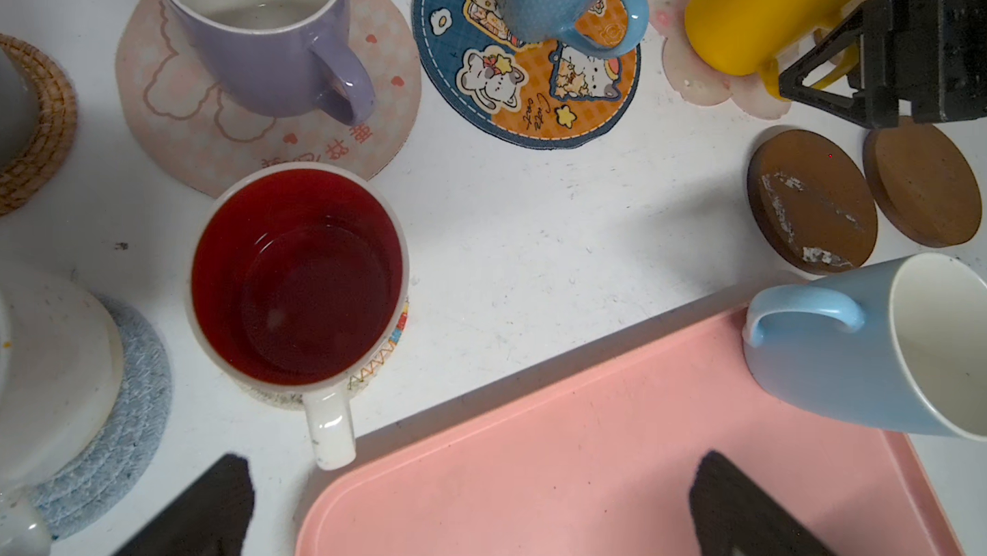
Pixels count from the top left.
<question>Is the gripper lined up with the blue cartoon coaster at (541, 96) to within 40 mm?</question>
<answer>No</answer>
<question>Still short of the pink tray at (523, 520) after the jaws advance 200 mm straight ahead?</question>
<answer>No</answer>
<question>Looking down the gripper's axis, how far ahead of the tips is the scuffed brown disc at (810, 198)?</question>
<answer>Around 255 mm forward.</answer>
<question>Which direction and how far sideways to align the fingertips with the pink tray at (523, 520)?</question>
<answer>30 mm right to line up with the pink tray at (523, 520).</answer>
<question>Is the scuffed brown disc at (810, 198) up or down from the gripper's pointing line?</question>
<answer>For pointing at the scuffed brown disc at (810, 198), the required vertical shift in the gripper frame is down.</answer>
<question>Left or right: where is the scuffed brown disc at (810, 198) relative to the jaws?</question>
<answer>My answer: right.</answer>
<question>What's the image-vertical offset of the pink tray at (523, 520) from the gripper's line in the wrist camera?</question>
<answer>Roughly 165 mm down.</answer>
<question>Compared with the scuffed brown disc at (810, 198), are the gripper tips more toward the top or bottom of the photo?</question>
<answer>The gripper tips are closer to the bottom edge than the scuffed brown disc at (810, 198).</answer>
